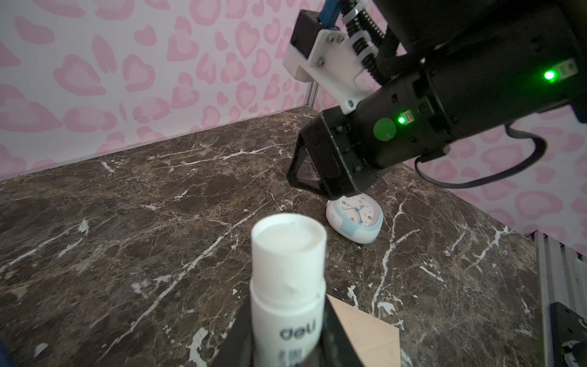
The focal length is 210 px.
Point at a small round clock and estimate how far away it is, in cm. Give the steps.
Location: (353, 214)
Opposite edges: (329, 223), (382, 216)
Apparent size = √((382 - 329)² + (223 - 216)²) = 53 px
Actual size ≈ 9.8 cm
Depth = focal length × actual size / apparent size = 210 × 9.8 / 53 = 38.8 cm
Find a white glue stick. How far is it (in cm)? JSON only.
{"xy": [284, 347], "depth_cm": 6.1}
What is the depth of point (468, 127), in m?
0.118
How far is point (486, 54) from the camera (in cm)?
9.9
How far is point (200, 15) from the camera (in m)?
0.428
